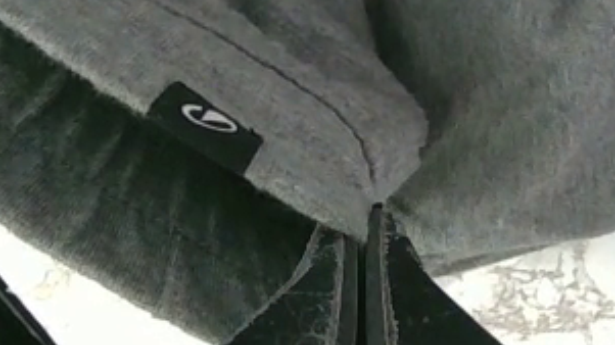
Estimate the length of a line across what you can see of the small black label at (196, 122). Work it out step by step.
Real size: about 1.9 cm
Edges: (159, 97), (253, 160)
Apparent size = sqrt((253 - 159)^2 + (160 - 97)^2) = 113 px
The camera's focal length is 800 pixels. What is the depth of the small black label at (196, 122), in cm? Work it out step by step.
Depth = focal length * real size / apparent size = 800 * 1.9 / 113 = 13.5 cm
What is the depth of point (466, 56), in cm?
20.3
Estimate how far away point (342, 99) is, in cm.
15.7
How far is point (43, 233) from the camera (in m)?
0.157
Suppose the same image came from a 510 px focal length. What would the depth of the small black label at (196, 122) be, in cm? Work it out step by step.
Depth = focal length * real size / apparent size = 510 * 1.9 / 113 = 8.6 cm
